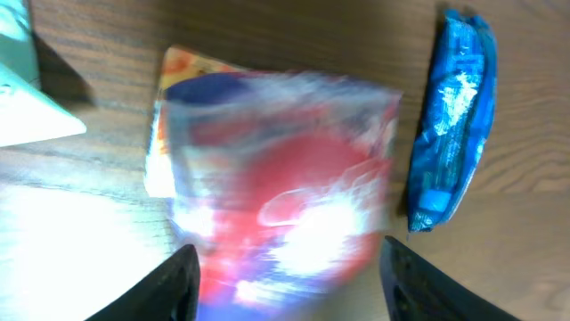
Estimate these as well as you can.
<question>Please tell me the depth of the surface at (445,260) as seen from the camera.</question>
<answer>About 331 millimeters</answer>
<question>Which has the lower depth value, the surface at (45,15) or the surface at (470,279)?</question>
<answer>The surface at (45,15)</answer>
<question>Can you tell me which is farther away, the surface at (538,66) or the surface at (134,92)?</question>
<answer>The surface at (538,66)</answer>
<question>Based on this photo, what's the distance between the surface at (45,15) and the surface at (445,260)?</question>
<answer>About 401 millimeters</answer>
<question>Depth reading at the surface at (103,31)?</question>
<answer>About 139 millimeters</answer>
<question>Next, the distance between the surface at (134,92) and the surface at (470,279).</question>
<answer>About 431 millimeters</answer>
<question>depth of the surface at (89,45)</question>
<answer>About 138 millimeters</answer>
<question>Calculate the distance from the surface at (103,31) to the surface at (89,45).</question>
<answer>About 10 millimeters</answer>
